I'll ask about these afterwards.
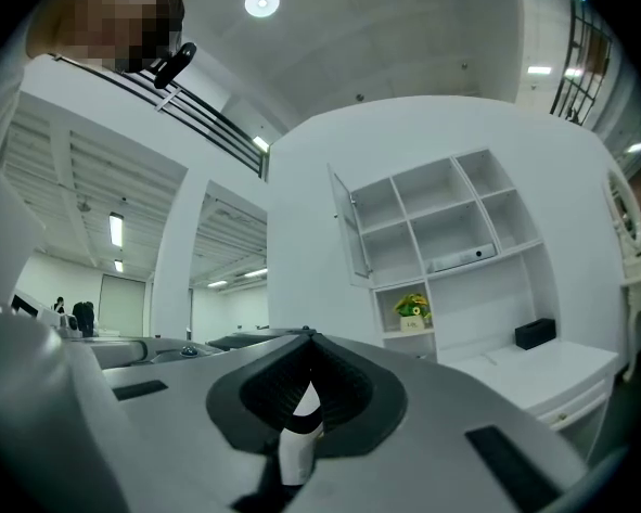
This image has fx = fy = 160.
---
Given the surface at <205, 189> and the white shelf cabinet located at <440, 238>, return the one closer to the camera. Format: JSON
{"value": "white shelf cabinet located at <440, 238>"}

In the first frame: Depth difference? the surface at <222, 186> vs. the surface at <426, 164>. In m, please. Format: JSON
{"value_m": 0.51}

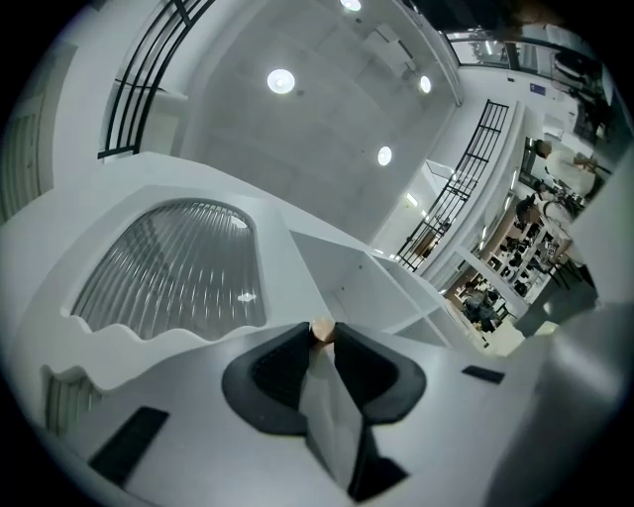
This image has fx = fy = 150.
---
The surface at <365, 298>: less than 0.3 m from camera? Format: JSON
{"value": false}

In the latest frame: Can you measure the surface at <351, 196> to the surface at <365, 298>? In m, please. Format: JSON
{"value_m": 5.15}

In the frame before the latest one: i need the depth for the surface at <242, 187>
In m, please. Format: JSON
{"value_m": 1.55}

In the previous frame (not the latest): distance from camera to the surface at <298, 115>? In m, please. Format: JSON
{"value_m": 3.67}

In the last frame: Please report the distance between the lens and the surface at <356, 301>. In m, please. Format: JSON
{"value_m": 0.57}

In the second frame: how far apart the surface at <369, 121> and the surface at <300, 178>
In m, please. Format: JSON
{"value_m": 2.77}

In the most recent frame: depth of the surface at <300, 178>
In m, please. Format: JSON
{"value_m": 4.32}

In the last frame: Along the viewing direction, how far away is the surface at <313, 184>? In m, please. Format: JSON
{"value_m": 4.55}

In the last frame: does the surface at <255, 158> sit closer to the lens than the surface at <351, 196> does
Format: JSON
{"value": true}

